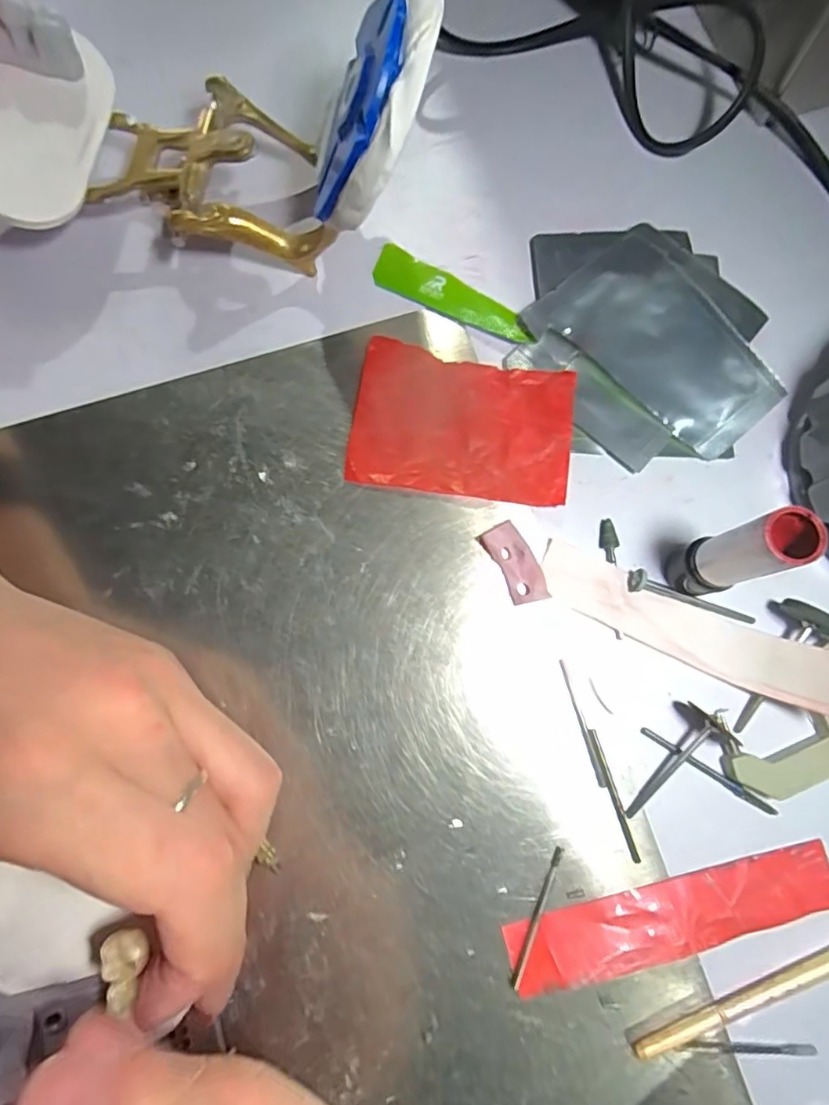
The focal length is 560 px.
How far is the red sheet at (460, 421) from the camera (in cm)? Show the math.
Edges: (353, 410), (572, 439)
Real size ~ 8.5 cm
Size in the image = sqrt((572 - 353)**2 + (439 - 410)**2) = 221 px
Depth = focal length * real size / size in the image = 560 * 8.5 / 221 = 21.5 cm
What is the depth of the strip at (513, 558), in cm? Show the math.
Edges: (493, 526), (536, 601)
Real size ~ 3.1 cm
Size in the image = sqrt((536 - 493)**2 + (601 - 526)**2) = 86 px
Depth = focal length * real size / size in the image = 560 * 3.1 / 86 = 20.2 cm
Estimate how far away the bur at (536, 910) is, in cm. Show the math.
Edges: (559, 845), (513, 990)
Real size ~ 4.9 cm
Size in the image = sqrt((559 - 513)**2 + (990 - 845)**2) = 152 px
Depth = focal length * real size / size in the image = 560 * 4.9 / 152 = 18.1 cm
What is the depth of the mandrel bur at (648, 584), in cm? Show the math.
Edges: (627, 582), (754, 618)
Real size ~ 4.7 cm
Size in the image = sqrt((754 - 627)**2 + (618 - 582)**2) = 132 px
Depth = focal length * real size / size in the image = 560 * 4.7 / 132 = 19.9 cm
